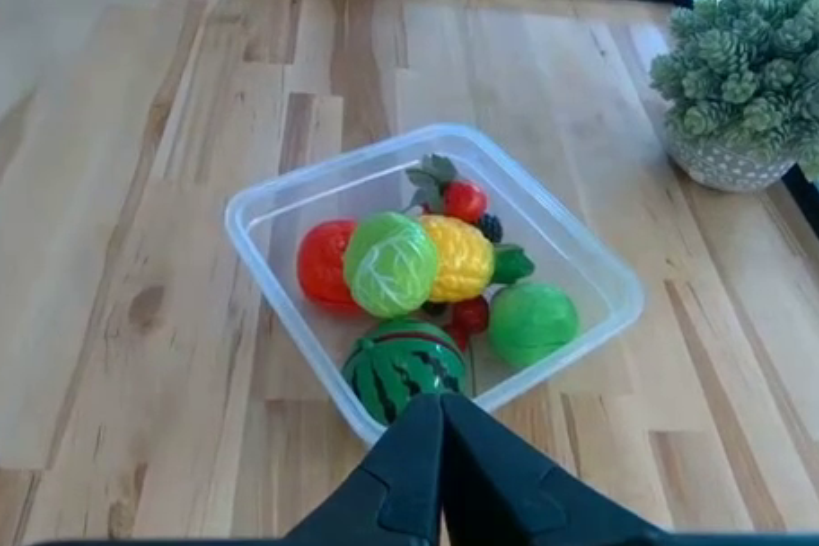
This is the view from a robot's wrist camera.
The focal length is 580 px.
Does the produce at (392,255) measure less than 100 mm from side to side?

yes

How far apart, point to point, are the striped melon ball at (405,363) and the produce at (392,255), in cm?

Looks like 5.3 cm.

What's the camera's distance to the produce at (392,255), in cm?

It's about 28.4 cm away.

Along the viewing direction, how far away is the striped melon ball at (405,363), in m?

I'd estimate 0.275 m.

